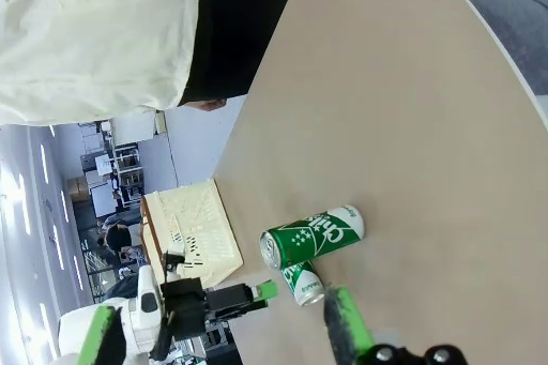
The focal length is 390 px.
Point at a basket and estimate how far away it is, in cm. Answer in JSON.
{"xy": [183, 217], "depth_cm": 99.4}
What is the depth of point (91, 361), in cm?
10.4
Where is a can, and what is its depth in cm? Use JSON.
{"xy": [305, 239], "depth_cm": 45.7}
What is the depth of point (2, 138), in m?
4.575
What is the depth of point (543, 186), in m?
0.244
